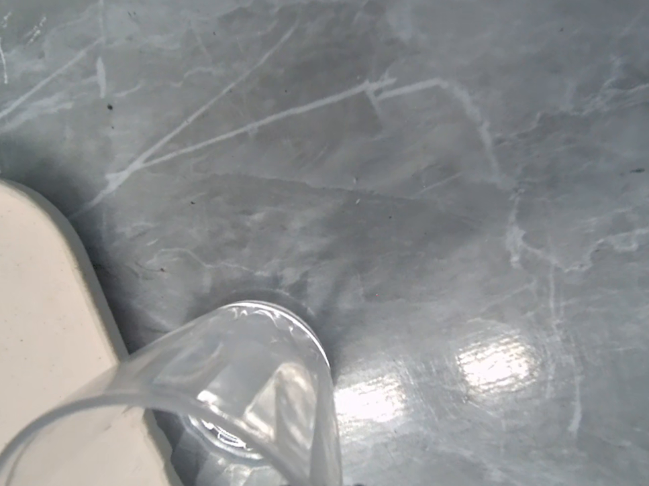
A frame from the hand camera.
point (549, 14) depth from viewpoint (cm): 13.1
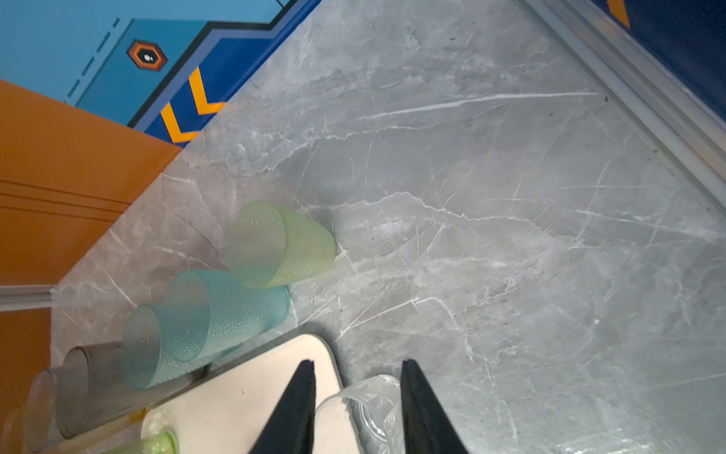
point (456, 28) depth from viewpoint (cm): 29.4
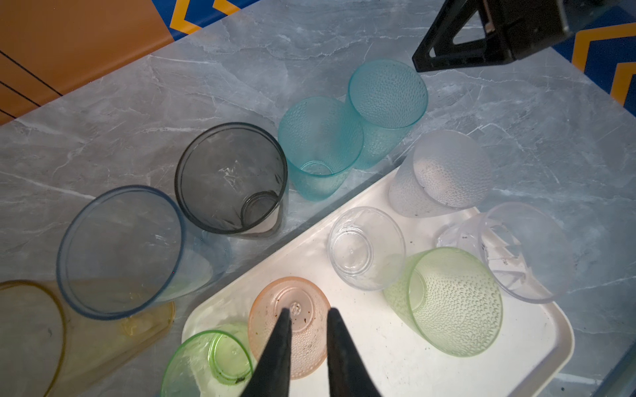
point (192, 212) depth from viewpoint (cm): 16.3
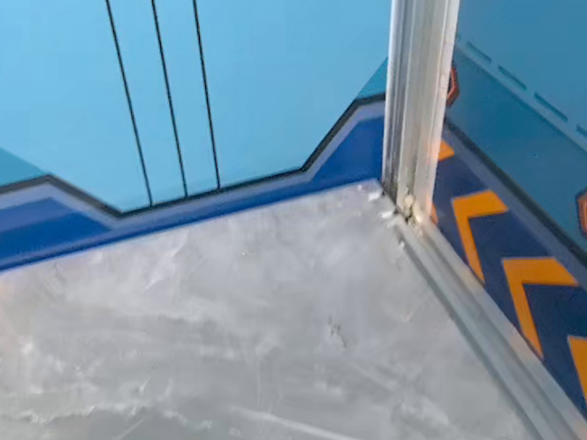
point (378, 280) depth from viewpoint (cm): 54.6
